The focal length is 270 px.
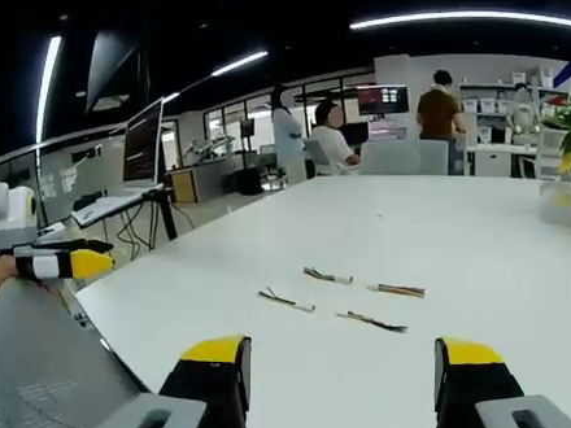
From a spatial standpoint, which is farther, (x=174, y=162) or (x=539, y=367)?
(x=174, y=162)

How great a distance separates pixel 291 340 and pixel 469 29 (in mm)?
5527

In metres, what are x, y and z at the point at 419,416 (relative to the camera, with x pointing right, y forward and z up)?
(0.098, 0.154, -0.164)

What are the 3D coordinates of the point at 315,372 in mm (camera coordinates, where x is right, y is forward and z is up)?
(24, 233, -154)

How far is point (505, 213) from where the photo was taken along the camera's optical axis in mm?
515

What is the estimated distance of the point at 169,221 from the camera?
2.982 feet

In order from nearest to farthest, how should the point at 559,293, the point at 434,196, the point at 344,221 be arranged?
the point at 559,293, the point at 344,221, the point at 434,196

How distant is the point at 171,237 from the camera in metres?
0.917

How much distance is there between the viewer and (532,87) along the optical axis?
3.201 metres

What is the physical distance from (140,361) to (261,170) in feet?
17.779

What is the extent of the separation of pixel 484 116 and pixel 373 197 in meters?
5.126

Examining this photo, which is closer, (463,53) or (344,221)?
(344,221)

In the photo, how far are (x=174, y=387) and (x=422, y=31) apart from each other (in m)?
5.586

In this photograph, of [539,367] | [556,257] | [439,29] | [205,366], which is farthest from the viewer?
[439,29]

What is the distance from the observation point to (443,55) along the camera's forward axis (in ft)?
14.180

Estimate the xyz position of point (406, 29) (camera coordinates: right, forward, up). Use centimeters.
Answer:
(199.0, 374.5, 338.3)

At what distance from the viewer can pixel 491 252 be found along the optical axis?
36.7 centimetres

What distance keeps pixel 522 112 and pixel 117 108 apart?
7.553 metres

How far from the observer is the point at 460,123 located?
2136 millimetres

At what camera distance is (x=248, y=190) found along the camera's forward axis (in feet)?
16.915

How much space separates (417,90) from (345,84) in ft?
5.590

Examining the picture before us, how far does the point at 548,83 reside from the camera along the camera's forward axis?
3.068 meters

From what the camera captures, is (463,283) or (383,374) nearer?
(383,374)
